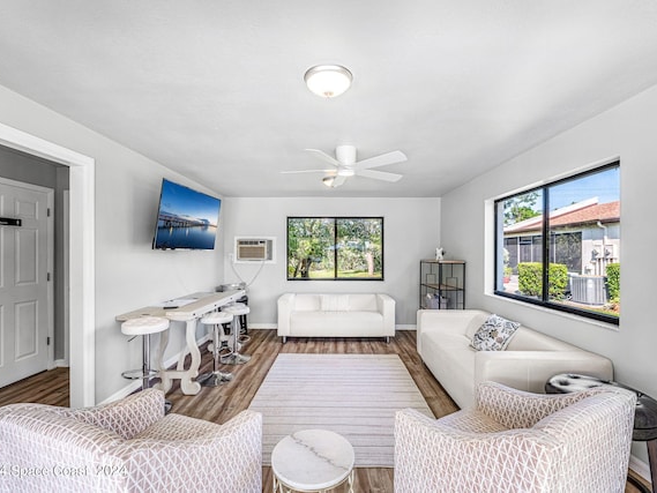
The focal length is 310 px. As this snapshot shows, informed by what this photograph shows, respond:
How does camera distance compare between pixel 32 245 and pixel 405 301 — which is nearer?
pixel 32 245

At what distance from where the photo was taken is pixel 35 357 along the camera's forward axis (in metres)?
3.40

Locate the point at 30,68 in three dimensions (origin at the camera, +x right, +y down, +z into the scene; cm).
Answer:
(-161, -96, 170)

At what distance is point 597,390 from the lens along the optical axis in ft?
4.70

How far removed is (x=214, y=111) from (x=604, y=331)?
319 cm

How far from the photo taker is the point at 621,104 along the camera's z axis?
2010 mm

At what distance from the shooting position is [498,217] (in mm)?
3781

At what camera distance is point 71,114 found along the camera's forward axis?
2.28 m

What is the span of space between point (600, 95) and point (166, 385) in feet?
13.5

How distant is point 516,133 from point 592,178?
26.9 inches

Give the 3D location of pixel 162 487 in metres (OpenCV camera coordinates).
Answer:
(-0.56, 0.81, 1.05)

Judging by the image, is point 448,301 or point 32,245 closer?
point 32,245

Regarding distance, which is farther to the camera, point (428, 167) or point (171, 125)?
point (428, 167)

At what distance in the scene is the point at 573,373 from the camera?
6.83ft

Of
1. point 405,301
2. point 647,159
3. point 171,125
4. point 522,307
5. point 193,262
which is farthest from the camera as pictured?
point 405,301

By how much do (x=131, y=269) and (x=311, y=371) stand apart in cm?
219

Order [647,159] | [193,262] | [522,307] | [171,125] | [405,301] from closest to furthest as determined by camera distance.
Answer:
[647,159] → [171,125] → [522,307] → [193,262] → [405,301]

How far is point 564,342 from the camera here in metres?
2.52

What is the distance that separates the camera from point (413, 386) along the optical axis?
10.4ft

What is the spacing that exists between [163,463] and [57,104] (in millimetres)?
2371

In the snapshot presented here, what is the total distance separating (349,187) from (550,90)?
9.96 ft

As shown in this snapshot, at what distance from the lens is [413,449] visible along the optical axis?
1.37 m

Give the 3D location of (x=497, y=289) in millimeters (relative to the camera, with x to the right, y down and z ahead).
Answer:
(2096, 529, 3795)
